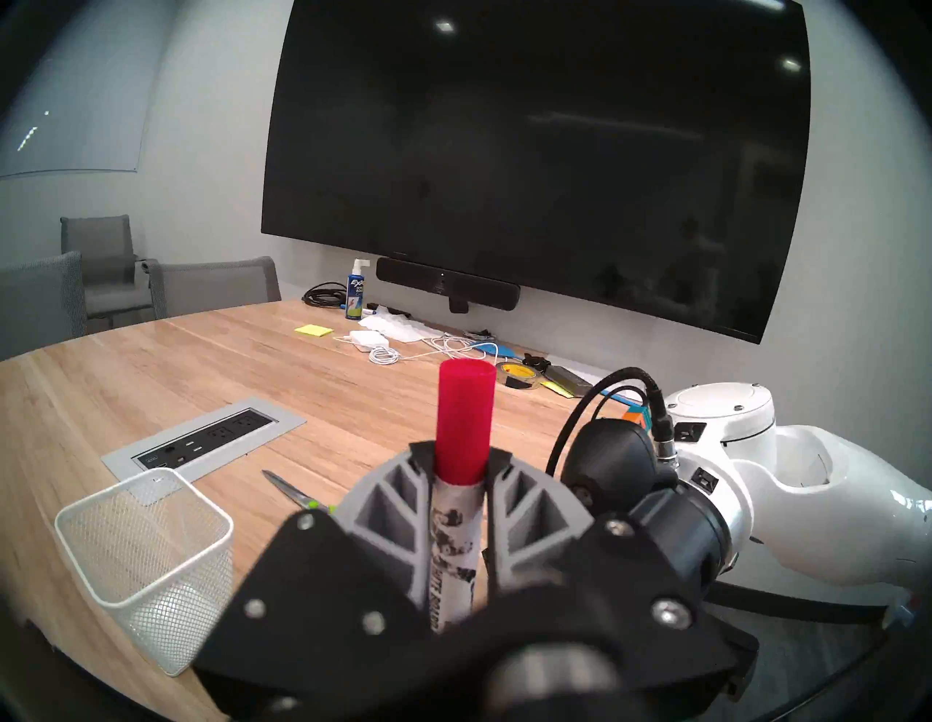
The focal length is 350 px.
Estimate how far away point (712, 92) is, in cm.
68.0
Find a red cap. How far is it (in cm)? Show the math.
Location: (467, 379)
Edges: (460, 485), (468, 359)
Apparent size = √((468 − 460)² + (485 − 359)²) = 126 px
Physical size ≈ 3.8 cm
Distance = focal length × physical size / apparent size = 350 × 3.8 / 126 = 10.6 cm
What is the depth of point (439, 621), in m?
0.125
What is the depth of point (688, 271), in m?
0.812
